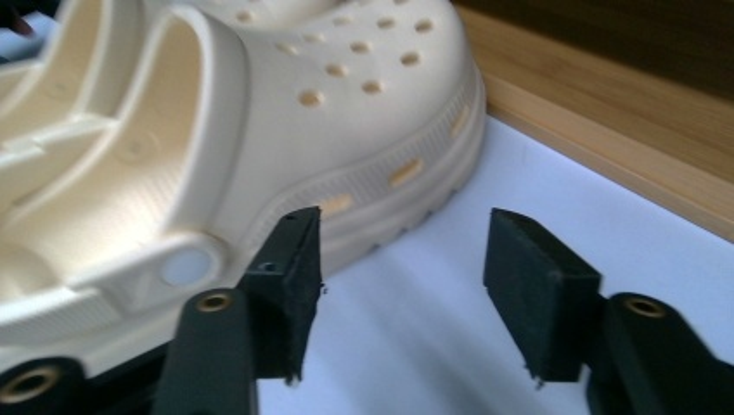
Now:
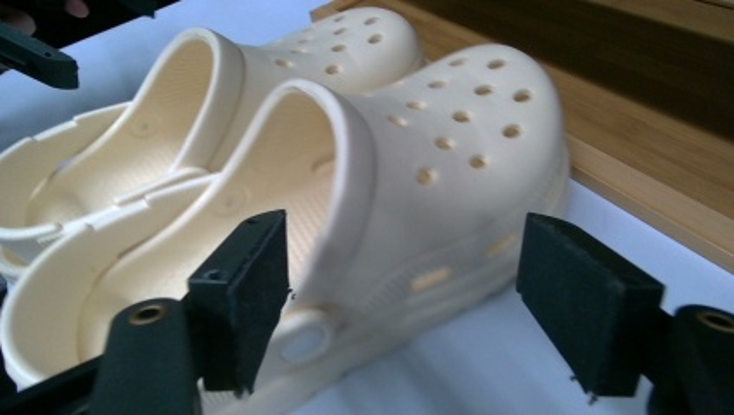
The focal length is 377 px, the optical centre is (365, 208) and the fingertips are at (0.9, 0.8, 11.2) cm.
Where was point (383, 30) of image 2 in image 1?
out of view
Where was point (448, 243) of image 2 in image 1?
[340, 168]
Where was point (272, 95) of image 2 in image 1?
[158, 29]
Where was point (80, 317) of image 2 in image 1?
out of view
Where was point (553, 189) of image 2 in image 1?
[462, 119]
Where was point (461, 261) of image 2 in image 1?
[360, 189]
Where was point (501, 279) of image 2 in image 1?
[412, 212]
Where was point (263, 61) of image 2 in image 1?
[164, 4]
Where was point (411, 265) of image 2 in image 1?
[301, 189]
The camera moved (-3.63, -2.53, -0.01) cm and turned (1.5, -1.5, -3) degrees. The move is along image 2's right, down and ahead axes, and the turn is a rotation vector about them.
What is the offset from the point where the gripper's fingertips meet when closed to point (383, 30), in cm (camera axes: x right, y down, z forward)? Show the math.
In image 1: out of view, so can't triangulate
Estimated depth ≈ 22.0 cm
Right of the camera = (x − centre x) × depth ÷ focal length = (383 − 365) × 22.0 ÷ 377 = 1.1 cm
Down from the camera = (y − centre y) × depth ÷ focal length = (30 − 208) × 22.0 ÷ 377 = -10.4 cm
From the fingertips = (right, down, depth) − fingertips = (1.1, -10.4, 22.0) − (0.9, 0.8, 11.2) = (0.2, -11.2, 10.8) cm
Is that point where the fingertips would close? no
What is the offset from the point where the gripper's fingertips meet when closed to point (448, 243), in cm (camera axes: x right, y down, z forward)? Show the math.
In image 1: (340, 168)
Lens distortion: small
Without the rotation = (340, 168) rotated by (-1.5, 1.5, 3) degrees = (352, 177)
Parallax in x = 352 − 448 = -96 px
Pixels from centre = 352 − 365 = -13 px
Depth = (focal length × move right − pixels from centre × move ahead) ÷ parallax = (377 × (-3.63) − (-13) × (-0.01)) ÷ (-96) = (-1368.51 − 0.13) ÷ (-96) = -1368.64 ÷ (-96) = 14.3 cm
Right of the camera = (x − centre x) × depth ÷ focal length = (448 − 365) × 14.3 ÷ 377 = 3.1 cm
Down from the camera = (y − centre y) × depth ÷ focal length = (243 − 208) × 14.3 ÷ 377 = 1.3 cm
From the fingertips = (right, down, depth) − fingertips = (3.1, 1.3, 14.3) − (0.9, 0.8, 11.2) = (2.2, 0.5, 3.1) cm
Is that point where the fingertips would close? no
